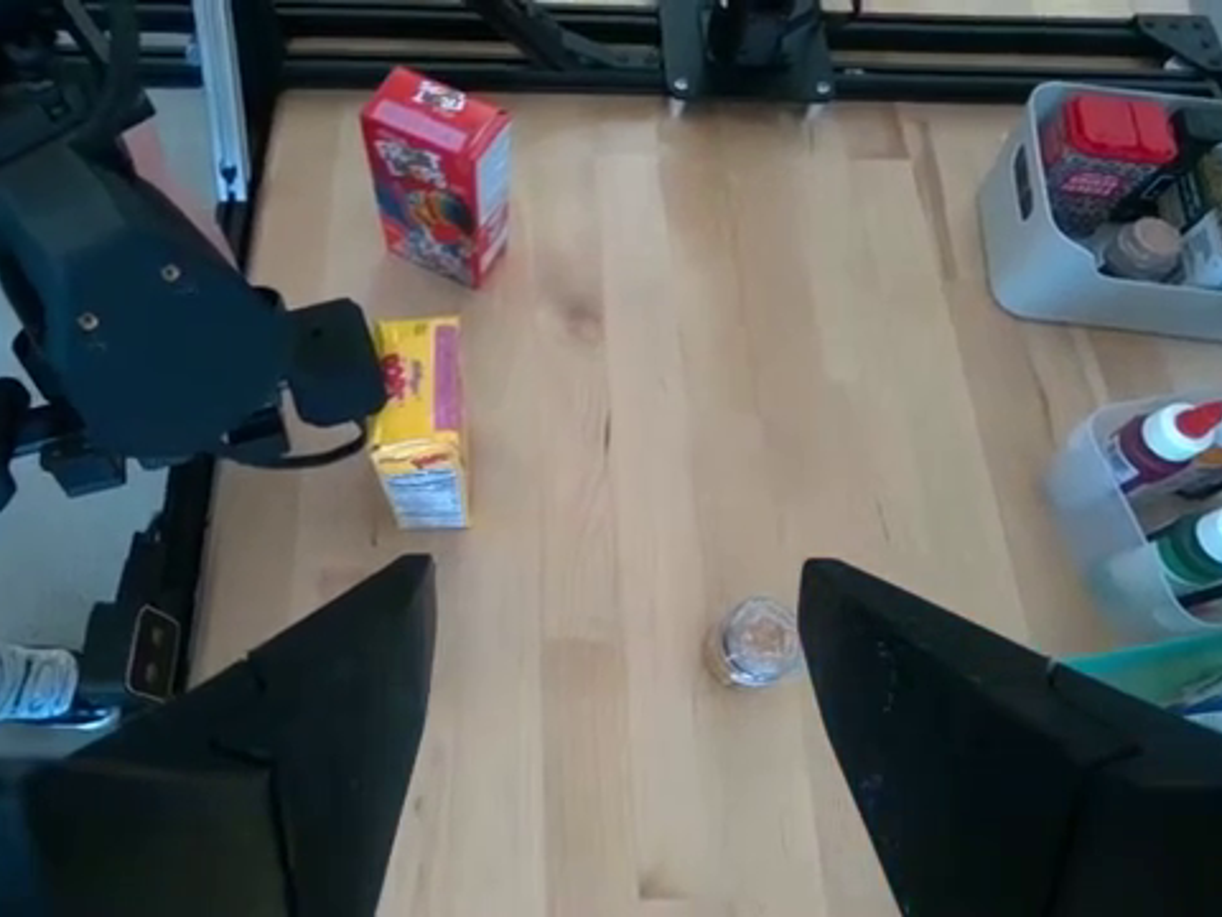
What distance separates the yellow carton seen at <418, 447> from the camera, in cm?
About 37.4 centimeters from the camera.
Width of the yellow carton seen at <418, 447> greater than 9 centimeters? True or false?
False
